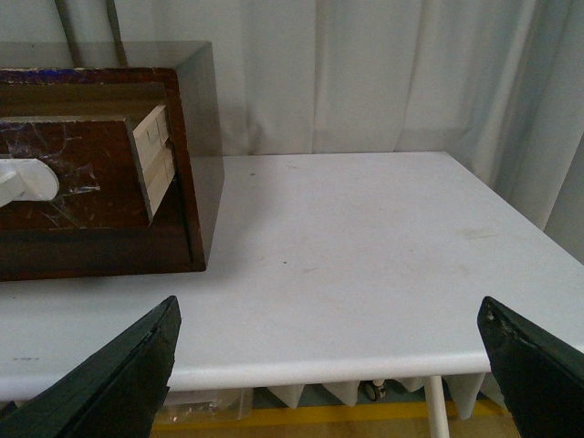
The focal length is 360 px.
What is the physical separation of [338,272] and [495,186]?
502 millimetres

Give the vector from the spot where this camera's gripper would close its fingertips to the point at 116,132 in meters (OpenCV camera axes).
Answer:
(-0.117, -0.079, 0.125)

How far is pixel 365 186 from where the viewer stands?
23.35 inches

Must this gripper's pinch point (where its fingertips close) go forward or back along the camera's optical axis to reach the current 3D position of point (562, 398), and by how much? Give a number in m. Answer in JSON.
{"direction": "back", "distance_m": 0.027}

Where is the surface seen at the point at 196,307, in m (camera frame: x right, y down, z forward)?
(-0.095, 0.083, 0.360)

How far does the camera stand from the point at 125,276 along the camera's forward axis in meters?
0.39

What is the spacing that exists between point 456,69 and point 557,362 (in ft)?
2.19

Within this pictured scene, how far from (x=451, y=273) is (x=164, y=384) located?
0.39 meters

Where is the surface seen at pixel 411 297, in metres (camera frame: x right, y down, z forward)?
(0.124, 0.078, 0.379)

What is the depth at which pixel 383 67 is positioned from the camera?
2.006ft

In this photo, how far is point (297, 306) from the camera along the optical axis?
1.201ft

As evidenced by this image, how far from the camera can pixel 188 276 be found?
0.40 m

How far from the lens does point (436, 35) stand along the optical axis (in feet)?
1.94

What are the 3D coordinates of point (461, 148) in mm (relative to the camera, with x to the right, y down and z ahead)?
(333, -148, 711)

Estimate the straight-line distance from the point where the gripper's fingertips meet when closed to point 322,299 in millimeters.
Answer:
281

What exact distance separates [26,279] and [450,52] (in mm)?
690

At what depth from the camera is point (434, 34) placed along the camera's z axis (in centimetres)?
59.1

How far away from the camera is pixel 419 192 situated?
0.58 metres

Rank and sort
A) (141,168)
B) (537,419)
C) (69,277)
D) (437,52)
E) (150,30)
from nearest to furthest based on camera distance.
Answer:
(537,419)
(141,168)
(69,277)
(150,30)
(437,52)

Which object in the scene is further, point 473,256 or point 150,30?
point 150,30

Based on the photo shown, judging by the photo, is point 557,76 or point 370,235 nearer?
point 370,235

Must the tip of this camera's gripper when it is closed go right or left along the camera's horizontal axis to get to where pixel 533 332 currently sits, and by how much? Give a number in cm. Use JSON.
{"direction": "right", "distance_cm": 4.8}

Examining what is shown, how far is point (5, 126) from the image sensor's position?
0.22 meters

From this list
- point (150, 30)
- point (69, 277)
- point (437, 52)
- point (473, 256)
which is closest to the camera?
point (69, 277)

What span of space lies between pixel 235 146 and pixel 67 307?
1.351 ft

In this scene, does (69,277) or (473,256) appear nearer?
(69,277)

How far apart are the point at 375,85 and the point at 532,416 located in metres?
0.62
